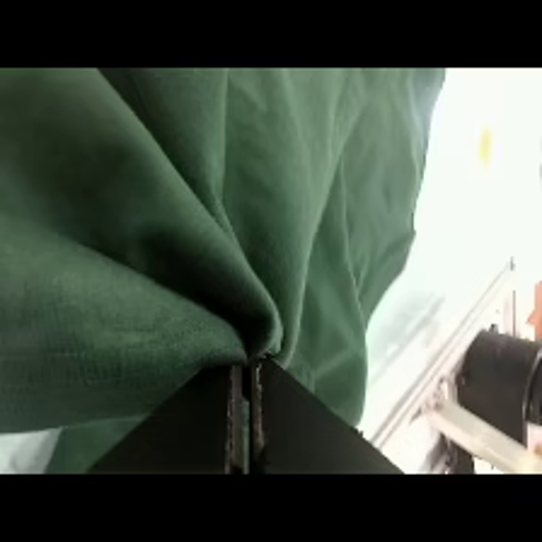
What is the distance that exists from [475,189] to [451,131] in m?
0.10

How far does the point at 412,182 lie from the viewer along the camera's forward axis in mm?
474

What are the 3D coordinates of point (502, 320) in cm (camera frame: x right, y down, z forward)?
(32.0, 5.2, 74.7)

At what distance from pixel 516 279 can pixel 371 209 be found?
414 millimetres

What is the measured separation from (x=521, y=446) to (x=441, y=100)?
13.18 inches

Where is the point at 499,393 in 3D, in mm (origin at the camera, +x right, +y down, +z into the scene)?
(250, 114, 587)

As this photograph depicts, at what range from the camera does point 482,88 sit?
1.878 feet

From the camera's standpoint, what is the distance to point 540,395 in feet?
1.85

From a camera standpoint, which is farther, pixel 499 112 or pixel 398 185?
pixel 499 112

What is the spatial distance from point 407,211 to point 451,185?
0.368ft

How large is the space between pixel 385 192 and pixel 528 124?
34.8 cm

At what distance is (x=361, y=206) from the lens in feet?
1.42

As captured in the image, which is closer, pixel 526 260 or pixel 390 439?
pixel 390 439

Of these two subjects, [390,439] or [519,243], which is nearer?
[390,439]

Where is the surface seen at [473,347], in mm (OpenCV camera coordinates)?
(244, 74, 643)

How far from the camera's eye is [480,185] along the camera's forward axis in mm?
618

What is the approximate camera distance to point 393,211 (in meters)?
0.46

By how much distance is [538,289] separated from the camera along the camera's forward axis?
840 millimetres

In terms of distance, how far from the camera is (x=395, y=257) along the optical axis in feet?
1.58

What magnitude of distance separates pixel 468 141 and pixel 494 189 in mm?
104

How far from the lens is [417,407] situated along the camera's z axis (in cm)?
59.3
